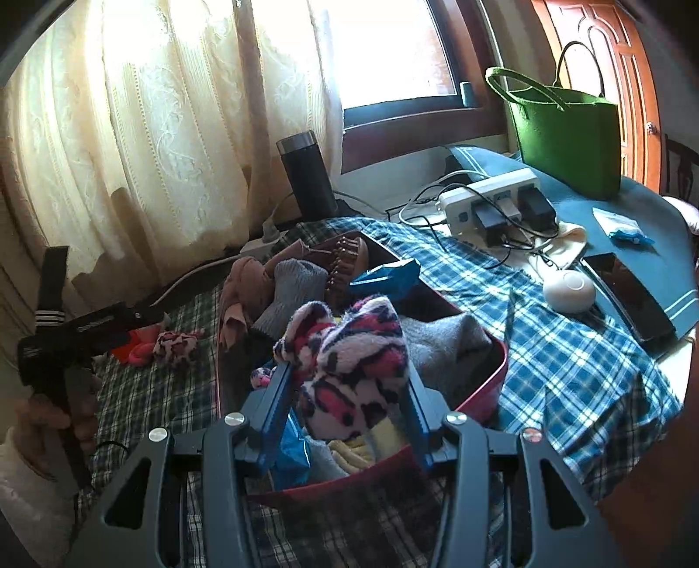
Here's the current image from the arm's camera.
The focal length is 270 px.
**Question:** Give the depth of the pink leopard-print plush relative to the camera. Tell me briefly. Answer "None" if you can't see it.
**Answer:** Roughly 9.2 cm from the viewpoint.

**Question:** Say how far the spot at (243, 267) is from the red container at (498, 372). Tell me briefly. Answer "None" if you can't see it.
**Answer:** Roughly 22.5 cm.

